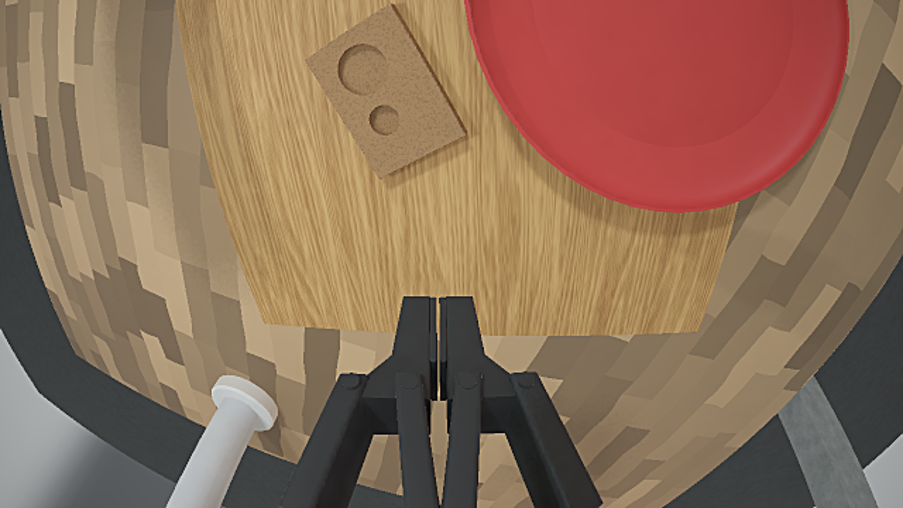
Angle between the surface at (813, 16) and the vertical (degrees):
71
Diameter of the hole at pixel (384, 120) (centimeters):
2.0
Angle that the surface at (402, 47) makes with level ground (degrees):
0
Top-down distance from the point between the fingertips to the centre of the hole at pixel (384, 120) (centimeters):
6.3
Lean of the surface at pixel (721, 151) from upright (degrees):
75
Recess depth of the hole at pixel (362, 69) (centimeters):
0.4
